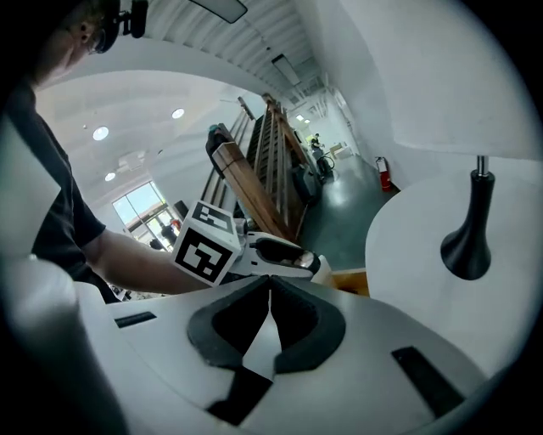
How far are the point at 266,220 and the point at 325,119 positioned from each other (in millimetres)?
4430

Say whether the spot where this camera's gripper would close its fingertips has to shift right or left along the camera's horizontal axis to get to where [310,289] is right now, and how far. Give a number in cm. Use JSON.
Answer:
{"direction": "right", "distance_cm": 3.5}

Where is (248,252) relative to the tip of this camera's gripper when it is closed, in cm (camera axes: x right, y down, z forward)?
(-2.3, 0.0, 6.2)

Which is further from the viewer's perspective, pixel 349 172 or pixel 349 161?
pixel 349 161

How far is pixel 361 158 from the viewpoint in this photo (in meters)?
2.91

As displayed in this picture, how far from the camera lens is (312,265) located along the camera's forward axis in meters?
0.18

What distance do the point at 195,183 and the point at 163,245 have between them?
307.9cm

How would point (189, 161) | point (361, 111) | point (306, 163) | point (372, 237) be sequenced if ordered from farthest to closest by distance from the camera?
point (306, 163)
point (189, 161)
point (361, 111)
point (372, 237)

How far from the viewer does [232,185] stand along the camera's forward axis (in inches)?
37.79

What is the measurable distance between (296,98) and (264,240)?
4549 millimetres

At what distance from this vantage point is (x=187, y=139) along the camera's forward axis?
206.5cm

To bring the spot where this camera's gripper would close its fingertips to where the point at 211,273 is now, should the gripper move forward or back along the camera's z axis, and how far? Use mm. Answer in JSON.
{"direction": "forward", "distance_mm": 20}

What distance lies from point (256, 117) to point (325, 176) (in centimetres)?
321.3

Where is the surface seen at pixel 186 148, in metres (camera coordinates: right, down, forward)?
(-1.586, -1.247, 2.006)

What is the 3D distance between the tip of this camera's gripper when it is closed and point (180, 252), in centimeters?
9.0

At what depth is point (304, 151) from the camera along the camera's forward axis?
2556 millimetres

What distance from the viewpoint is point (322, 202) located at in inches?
86.71

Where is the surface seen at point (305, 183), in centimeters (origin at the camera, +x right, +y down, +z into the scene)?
(59.9, -51.8, 205.3)

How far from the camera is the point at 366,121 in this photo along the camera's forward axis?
1.31m

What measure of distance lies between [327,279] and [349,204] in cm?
171.0

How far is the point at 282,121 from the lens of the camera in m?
2.26

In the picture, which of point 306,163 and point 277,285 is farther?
point 306,163

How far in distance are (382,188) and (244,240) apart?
2034 millimetres

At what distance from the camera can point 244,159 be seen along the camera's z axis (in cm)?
93.1

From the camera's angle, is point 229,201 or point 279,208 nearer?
point 279,208

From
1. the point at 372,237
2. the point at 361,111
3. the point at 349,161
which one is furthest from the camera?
the point at 349,161

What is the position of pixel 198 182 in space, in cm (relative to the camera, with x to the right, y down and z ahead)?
(-125.5, -56.3, 205.1)
